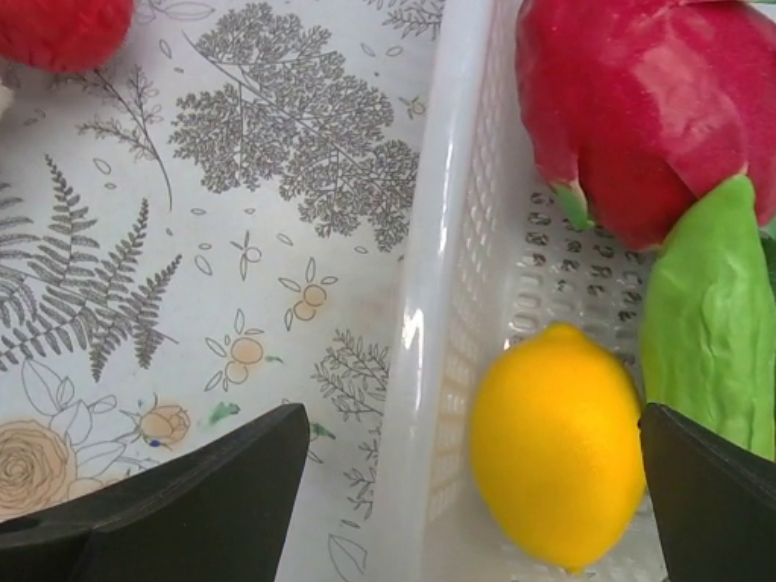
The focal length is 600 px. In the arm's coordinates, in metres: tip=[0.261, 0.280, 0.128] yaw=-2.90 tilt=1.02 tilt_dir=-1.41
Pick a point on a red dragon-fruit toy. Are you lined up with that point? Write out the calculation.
Red dragon-fruit toy: at (661, 90)
Going straight down, the gripper lands at: (458, 422)
Gap right in the image: about 0.063 m
Gap up in the image: about 0.104 m
Image right, in the arm's axes = (cos(yaw), sin(yaw)) = (cos(-2.90), sin(-2.90)) = (-0.971, -0.239)
Image up, in the arm's axes = (-sin(yaw), cos(yaw)) = (0.239, -0.971)
Move = gap right * image right + gap up * image up = 0.063 * (-0.971, -0.239) + 0.104 * (0.239, -0.971) = (-0.036, -0.116) m
Goal = tip + move = (0.261, 0.280) + (-0.036, -0.116) = (0.225, 0.164) m
Distance to move = sqrt((-0.036)^2 + (-0.116)^2) = 0.121 m
Lined up (within 0.02 m)? 0.121 >= 0.02, so no
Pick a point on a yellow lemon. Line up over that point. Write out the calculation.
Yellow lemon: at (556, 455)
Going straight down, the gripper lands at: (458, 422)
Gap right in the image: about 0.035 m
Gap up in the image: about -0.011 m
Image right, in the arm's axes = (cos(yaw), sin(yaw)) = (cos(-2.90), sin(-2.90)) = (-0.971, -0.239)
Image up, in the arm's axes = (-sin(yaw), cos(yaw)) = (0.239, -0.971)
Move = gap right * image right + gap up * image up = 0.035 * (-0.971, -0.239) + (-0.011) * (0.239, -0.971) = (-0.037, 0.002) m
Goal = tip + move = (0.261, 0.280) + (-0.037, 0.002) = (0.224, 0.282) m
Distance to move = sqrt((-0.037)^2 + 0.002^2) = 0.037 m
Lined up before the move (within 0.02 m)? 0.037 >= 0.02, so no
